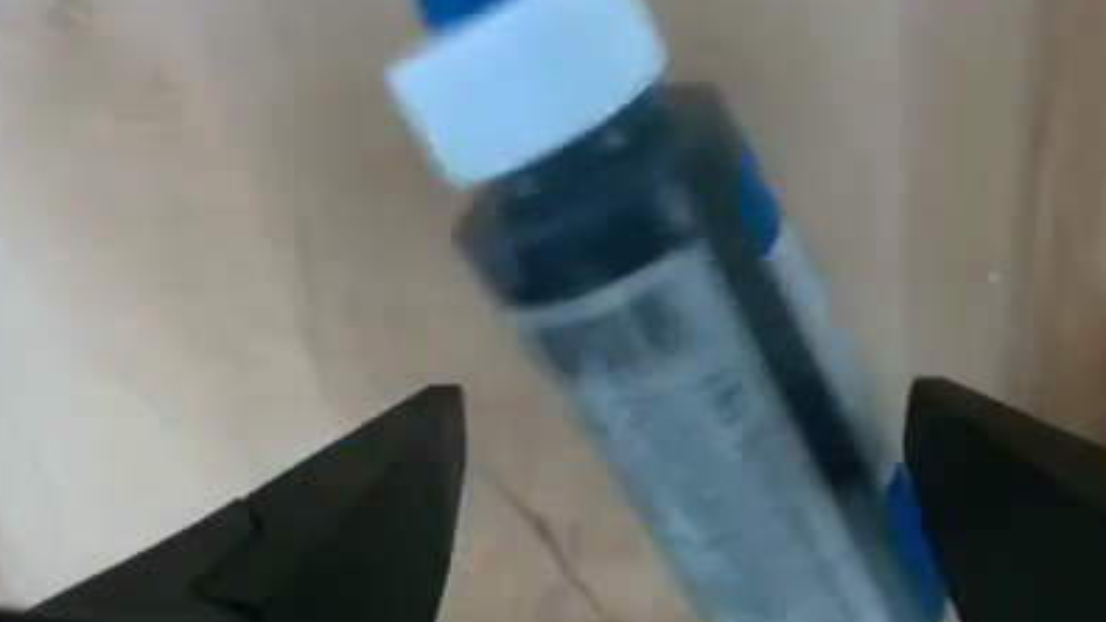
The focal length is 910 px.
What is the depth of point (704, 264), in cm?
9.0
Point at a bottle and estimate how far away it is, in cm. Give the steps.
Position in the image: (597, 155)
Edge pixels: (501, 305), (742, 146)
Size in the image = √((742 − 501)² + (305 − 146)²) = 289 px
True size ≈ 3.0 cm
Distance = focal length × true size ÷ size in the image = 910 × 3.0 ÷ 289 = 9.4 cm
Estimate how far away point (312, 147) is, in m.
0.120
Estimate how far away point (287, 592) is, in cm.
6.1
